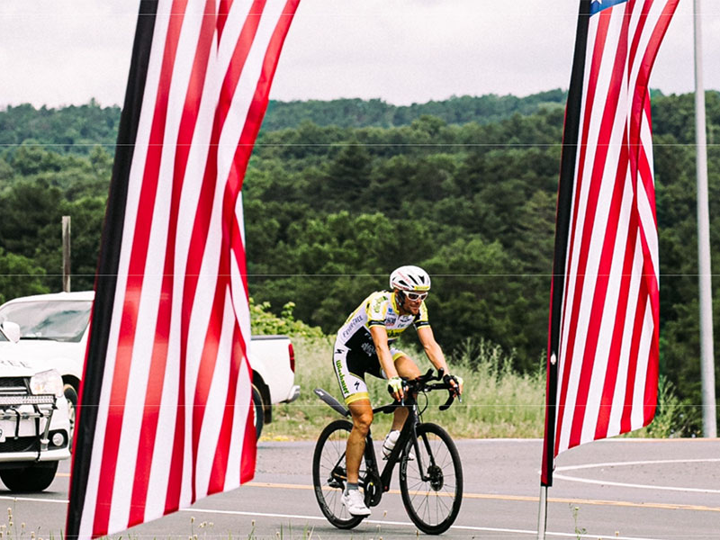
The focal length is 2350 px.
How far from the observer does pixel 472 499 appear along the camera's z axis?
65.3 ft

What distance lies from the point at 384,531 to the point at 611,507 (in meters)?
3.52

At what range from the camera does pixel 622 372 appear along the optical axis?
421 inches

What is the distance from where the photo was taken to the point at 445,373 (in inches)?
603

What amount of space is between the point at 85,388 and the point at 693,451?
2272 centimetres

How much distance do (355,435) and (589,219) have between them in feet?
18.7

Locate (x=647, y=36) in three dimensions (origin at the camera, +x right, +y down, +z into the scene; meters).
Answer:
(1.28, -1.04, 10.50)

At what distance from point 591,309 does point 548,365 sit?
424 millimetres

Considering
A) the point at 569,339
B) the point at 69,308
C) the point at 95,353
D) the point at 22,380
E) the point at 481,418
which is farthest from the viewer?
the point at 481,418

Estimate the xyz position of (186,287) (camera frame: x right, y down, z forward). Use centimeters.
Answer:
(-52, 5, 705)

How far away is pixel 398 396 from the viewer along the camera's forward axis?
592 inches

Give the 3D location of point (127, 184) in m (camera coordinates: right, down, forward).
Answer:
(-0.68, -0.25, 6.88)

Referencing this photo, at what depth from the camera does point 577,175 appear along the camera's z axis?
10036 mm

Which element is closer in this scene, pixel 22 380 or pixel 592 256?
pixel 592 256

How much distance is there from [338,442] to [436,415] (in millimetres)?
18940

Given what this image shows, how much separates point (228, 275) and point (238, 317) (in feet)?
0.45

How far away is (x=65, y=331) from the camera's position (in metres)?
28.1

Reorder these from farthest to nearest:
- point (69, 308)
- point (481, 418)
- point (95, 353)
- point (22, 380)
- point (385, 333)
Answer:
point (481, 418) → point (69, 308) → point (22, 380) → point (385, 333) → point (95, 353)

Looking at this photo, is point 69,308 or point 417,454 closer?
point 417,454

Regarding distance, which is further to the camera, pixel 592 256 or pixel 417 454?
pixel 417 454

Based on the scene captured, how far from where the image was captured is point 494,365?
124 feet

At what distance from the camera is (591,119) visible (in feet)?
32.8

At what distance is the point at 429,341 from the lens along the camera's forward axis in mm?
15614
